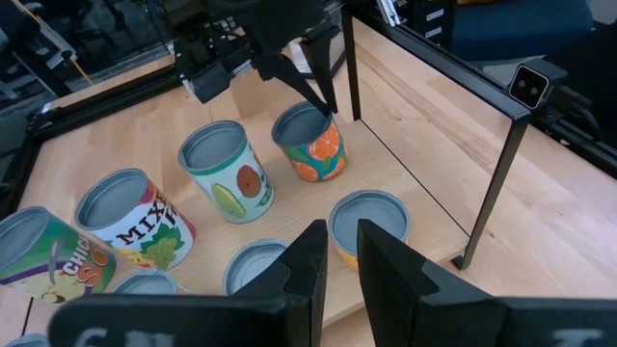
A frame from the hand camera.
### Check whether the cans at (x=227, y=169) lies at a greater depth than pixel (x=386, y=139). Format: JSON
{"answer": false}

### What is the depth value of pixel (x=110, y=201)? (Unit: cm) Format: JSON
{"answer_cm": 26.7}

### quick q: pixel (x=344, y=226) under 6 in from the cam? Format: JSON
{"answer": false}

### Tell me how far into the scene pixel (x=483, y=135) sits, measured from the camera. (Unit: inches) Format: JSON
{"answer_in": 15.4}

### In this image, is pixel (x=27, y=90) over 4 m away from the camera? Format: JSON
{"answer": false}

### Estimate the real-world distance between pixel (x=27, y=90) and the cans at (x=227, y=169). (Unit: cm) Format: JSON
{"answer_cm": 282.1}

